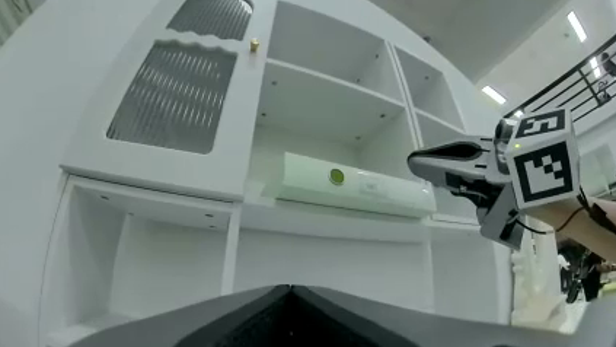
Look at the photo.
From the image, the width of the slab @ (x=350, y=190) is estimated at 7.1 cm.
